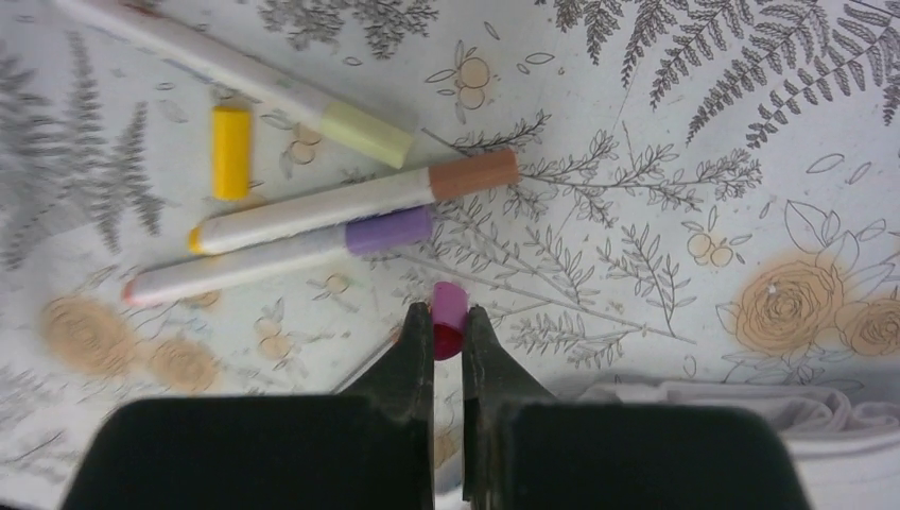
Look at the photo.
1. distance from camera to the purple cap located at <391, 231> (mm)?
Roughly 164 millimeters from the viewpoint.
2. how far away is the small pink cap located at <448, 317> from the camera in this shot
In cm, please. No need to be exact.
Estimated at 13 centimeters.
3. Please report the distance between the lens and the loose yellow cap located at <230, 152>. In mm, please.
158 millimeters from the camera.
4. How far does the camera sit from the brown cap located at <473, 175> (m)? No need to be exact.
I'd estimate 0.16 meters.
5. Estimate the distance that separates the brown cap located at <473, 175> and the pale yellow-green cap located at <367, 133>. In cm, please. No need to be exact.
The distance is about 4 centimeters.
